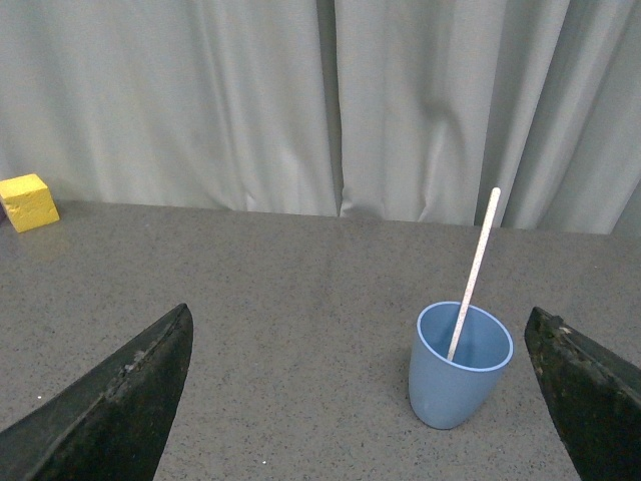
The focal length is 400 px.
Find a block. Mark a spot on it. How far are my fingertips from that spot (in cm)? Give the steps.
Where the fingertips would meet: at (360, 319), depth ≈ 10.2 cm
Block: at (27, 200), depth ≈ 59.6 cm
Forward = object depth - fingertip depth = 59.6 - 10.2 = 49.4 cm
Right of the fingertips ≈ -45.0 cm
Down from the fingertips ≈ -8.7 cm
Straight-line distance = √(forward² + right² + down²) = √(49.4² + (-45.0)² + (-8.7)²) = 67.4 cm
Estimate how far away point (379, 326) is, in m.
0.480
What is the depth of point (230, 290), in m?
0.523
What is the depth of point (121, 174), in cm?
66.6
